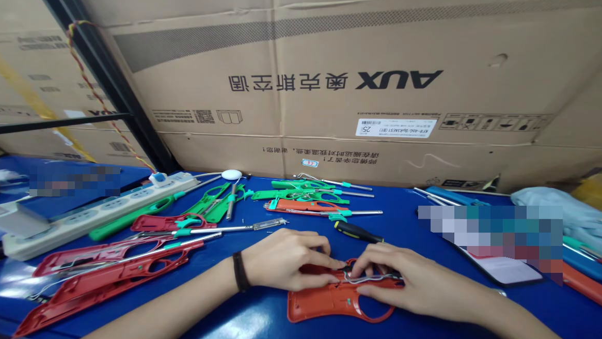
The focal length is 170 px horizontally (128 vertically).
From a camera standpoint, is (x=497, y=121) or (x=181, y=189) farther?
(x=181, y=189)

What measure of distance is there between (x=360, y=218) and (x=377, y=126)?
0.830 ft

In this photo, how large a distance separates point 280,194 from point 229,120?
262 mm

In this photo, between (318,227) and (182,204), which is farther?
(182,204)

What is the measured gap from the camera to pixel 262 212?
37.1cm

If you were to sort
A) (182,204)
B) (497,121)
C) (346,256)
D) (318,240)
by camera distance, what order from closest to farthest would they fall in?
(318,240), (346,256), (497,121), (182,204)

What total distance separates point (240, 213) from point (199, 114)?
12.65 inches

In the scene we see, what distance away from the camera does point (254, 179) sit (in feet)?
1.611

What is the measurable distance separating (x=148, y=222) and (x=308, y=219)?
313 mm

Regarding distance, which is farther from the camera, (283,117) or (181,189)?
(181,189)

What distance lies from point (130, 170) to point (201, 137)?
0.371m

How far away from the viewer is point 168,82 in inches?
13.92

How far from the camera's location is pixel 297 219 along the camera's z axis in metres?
0.340

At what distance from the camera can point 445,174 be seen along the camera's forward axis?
0.414m

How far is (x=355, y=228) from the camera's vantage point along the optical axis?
11.85 inches

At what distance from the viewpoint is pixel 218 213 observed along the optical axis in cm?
35.2

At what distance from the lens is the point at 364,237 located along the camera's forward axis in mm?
290

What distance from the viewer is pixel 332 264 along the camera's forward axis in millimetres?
228

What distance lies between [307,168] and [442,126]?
312mm

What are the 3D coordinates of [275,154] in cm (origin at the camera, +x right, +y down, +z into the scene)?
(-6.9, -5.4, 43.9)

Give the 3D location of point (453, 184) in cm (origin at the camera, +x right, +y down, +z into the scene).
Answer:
(39.2, 5.0, 43.2)

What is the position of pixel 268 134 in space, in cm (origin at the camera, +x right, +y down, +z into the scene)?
(-8.0, -11.4, 40.0)

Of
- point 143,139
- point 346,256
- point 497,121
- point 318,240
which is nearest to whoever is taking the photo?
point 318,240
